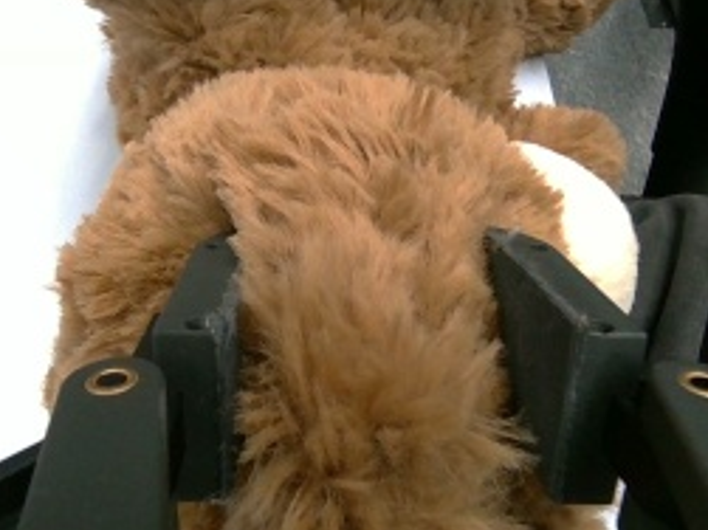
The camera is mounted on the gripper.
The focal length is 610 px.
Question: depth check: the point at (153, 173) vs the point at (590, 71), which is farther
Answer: the point at (590, 71)

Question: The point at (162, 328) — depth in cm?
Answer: 7.4 cm

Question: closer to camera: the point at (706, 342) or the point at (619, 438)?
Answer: the point at (619, 438)

